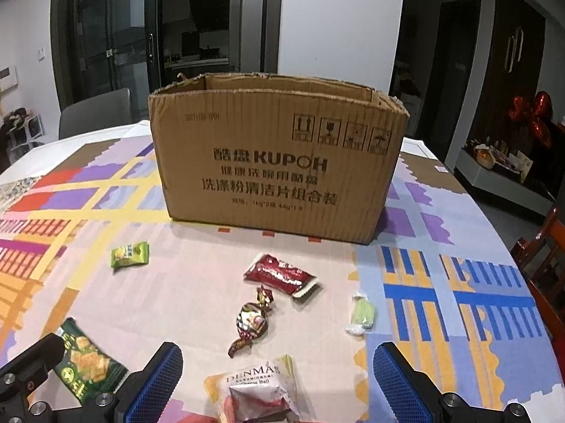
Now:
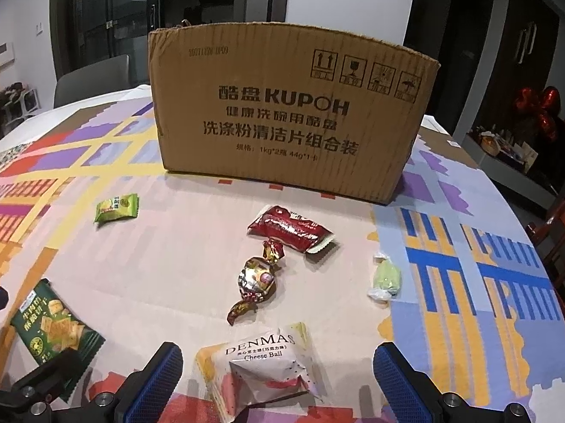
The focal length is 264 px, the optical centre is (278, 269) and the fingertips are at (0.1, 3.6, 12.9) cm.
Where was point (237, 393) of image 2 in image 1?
[235, 410]
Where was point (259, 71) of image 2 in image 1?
[247, 136]
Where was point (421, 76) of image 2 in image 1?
[391, 130]
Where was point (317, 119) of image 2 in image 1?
[300, 176]
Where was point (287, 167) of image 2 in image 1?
[277, 217]
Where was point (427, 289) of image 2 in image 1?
[401, 320]
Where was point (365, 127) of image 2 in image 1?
[343, 181]
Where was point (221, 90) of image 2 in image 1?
[216, 152]
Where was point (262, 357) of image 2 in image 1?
[254, 383]
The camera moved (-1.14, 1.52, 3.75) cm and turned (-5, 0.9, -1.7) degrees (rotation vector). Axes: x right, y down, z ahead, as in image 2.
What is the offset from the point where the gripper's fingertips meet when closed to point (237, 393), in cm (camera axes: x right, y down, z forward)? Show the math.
Same point in image 1: (235, 410)
Lens distortion: too large to triangulate
Depth by eye ≈ 11.1 cm
Right of the camera ≈ -1.9 cm
Down from the camera ≈ 5.7 cm
Offset = (right, down, depth) - fingertips = (-1.9, 5.7, 11.1) - (0.1, 3.6, 12.9) = (-2.0, 2.1, -1.8) cm
Would the fingertips close on that exact spot? maybe
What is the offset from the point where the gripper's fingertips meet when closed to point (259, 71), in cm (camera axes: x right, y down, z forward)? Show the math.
Same point in image 1: (247, 136)
Lens distortion: too large to triangulate
Depth by eye ≈ 15.6 cm
Right of the camera ≈ -1.4 cm
Down from the camera ≈ -14.7 cm
Offset = (right, down, depth) - fingertips = (-1.4, -14.7, 15.6) - (0.1, 3.6, 12.9) = (-1.5, -18.3, 2.7) cm
Would the fingertips close on that exact spot? no
